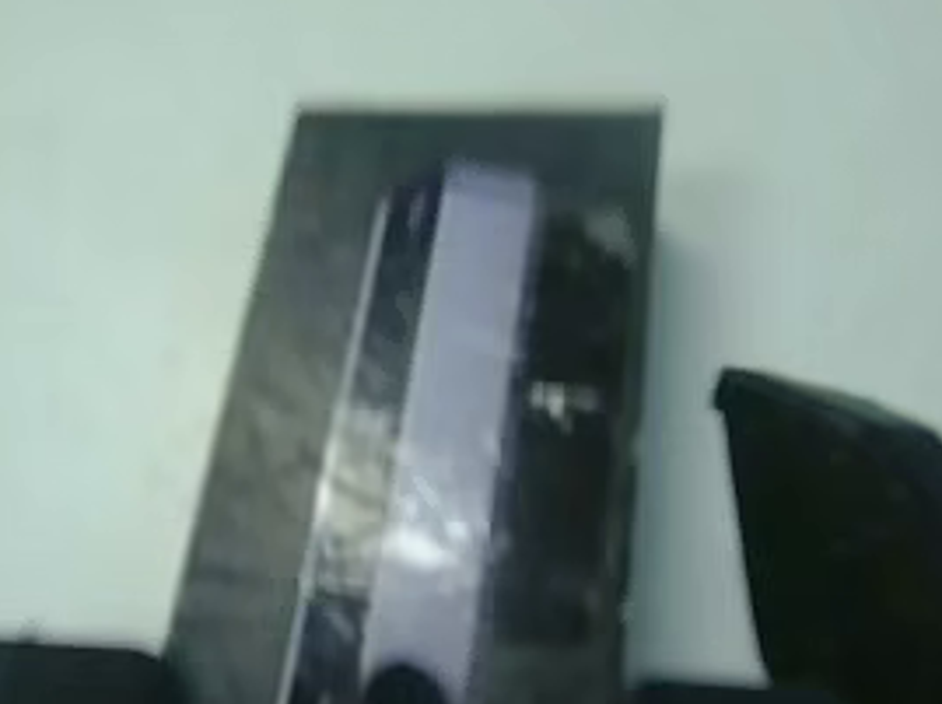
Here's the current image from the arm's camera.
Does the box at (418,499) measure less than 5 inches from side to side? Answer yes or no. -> Yes.
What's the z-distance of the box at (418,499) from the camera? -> 5.0 inches.
